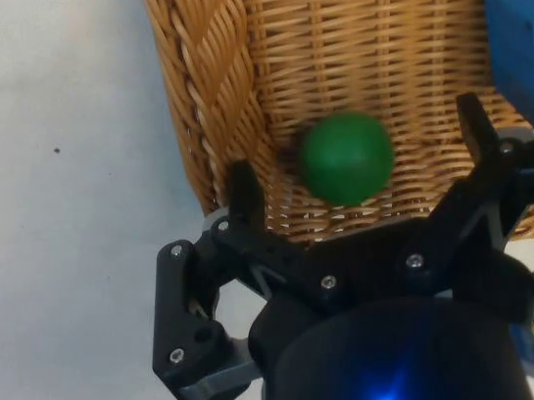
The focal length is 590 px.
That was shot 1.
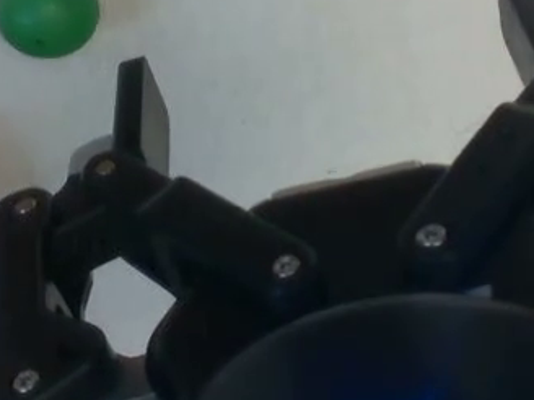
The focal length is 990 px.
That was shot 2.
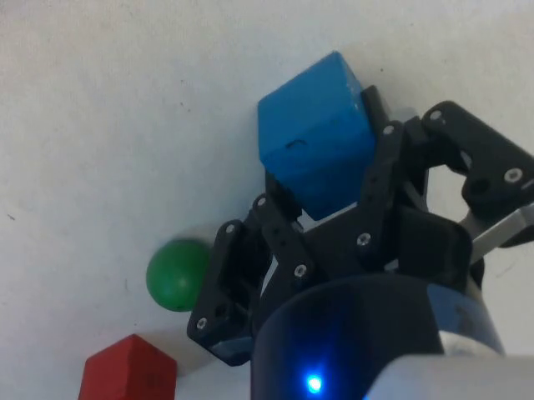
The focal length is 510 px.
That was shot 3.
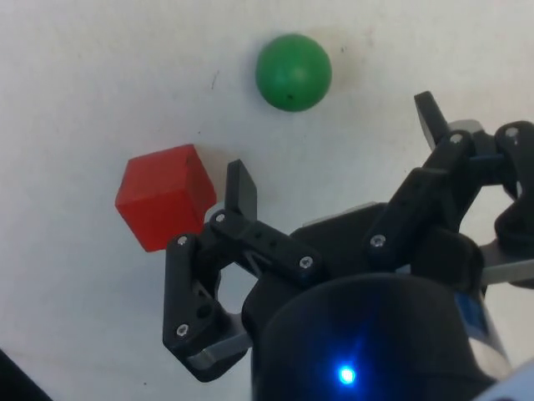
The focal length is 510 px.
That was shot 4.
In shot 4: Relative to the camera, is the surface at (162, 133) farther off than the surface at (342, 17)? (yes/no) Yes.
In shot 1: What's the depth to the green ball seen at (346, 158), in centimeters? 26.2 centimetres.
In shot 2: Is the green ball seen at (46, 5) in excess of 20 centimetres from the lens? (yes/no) Yes.
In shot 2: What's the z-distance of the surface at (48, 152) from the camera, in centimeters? 49.5 centimetres.
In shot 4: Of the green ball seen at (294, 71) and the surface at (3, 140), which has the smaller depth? The green ball seen at (294, 71).
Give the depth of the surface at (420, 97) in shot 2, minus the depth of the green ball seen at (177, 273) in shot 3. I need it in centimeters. 20.9 centimetres.
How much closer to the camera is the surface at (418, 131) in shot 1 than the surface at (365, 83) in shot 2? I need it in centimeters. 19.5 centimetres.
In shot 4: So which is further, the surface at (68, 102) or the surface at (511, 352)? The surface at (511, 352).
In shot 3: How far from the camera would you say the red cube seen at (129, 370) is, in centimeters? 35.5 centimetres.
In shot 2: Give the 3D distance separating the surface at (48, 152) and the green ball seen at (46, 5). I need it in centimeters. 11.6 centimetres.
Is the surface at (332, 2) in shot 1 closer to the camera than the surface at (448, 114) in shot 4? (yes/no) Yes.
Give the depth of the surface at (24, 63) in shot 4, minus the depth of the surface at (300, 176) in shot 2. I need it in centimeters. -20.9 centimetres.
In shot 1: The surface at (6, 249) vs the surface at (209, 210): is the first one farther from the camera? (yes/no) Yes.
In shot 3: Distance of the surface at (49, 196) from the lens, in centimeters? 29.0 centimetres.
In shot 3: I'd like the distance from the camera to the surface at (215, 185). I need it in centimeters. 29.5 centimetres.
